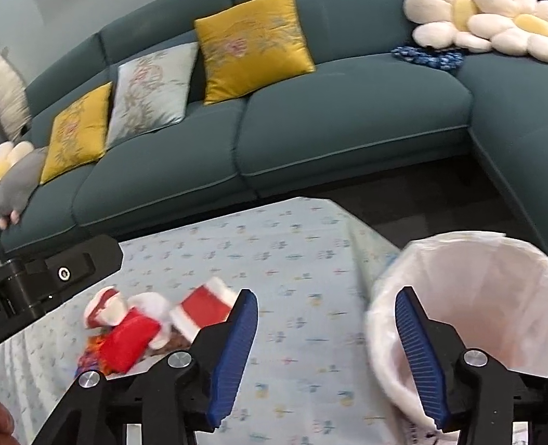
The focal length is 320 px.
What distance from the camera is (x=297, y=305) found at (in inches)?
16.03

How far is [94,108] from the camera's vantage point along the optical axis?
1.287 meters

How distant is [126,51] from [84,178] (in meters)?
0.664

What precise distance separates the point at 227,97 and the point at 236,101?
2.11 inches

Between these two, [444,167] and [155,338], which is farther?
[444,167]

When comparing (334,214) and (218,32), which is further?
(218,32)

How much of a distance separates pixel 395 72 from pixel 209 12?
2.889ft

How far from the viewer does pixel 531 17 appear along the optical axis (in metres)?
0.745

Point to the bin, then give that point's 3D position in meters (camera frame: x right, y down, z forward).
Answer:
(485, 315), at (0.321, 0.149, 0.405)

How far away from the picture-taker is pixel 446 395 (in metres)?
0.065

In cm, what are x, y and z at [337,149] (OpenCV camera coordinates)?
(16.8, -19.7, 85.0)

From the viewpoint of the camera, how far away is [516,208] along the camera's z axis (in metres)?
0.565

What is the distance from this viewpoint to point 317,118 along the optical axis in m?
0.858

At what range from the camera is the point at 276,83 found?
1095 millimetres

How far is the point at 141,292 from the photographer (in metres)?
0.522

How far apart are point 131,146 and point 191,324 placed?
3.153 ft

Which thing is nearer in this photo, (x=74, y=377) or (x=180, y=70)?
(x=74, y=377)

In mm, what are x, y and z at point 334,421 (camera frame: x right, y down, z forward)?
(55, 208, 286)
